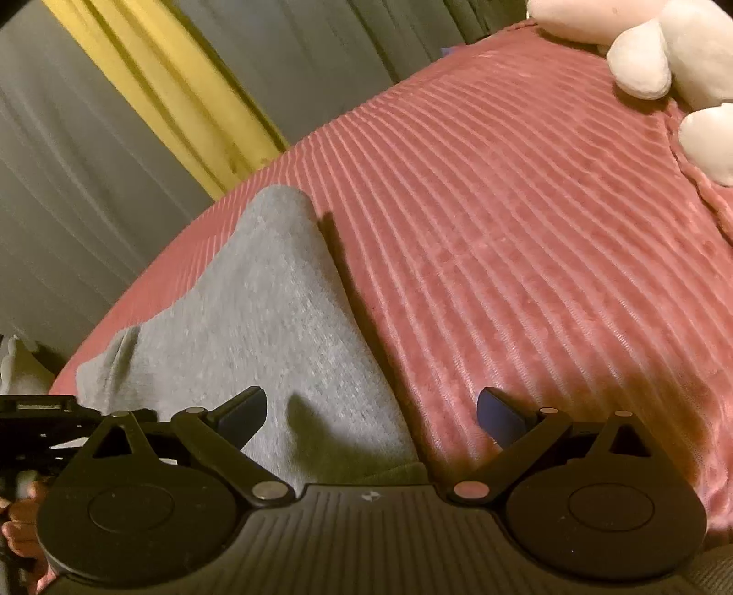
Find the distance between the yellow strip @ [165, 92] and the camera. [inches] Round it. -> Close to 29 in.
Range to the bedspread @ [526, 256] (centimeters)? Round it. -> Maybe 17 cm.
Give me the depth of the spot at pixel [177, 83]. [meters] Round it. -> The depth is 0.73 m.
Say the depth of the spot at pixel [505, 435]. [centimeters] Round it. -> Close to 10 cm.
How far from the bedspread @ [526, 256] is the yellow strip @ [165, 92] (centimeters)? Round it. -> 112 cm or so.
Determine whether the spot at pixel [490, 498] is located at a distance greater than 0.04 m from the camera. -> yes
